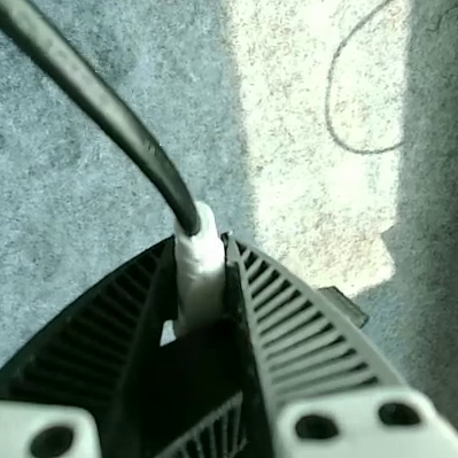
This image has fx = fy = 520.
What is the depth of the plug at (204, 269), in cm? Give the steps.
True size ≈ 1.1 cm
Edge pixels: (176, 269), (223, 269)
Size in the image = 223 - 176 = 47 px
Distance from the camera = focal length × true size / size in the image = 520 × 1.1 / 47 = 12.2 cm
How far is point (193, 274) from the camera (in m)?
0.12
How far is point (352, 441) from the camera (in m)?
0.07
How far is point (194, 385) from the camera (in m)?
0.11
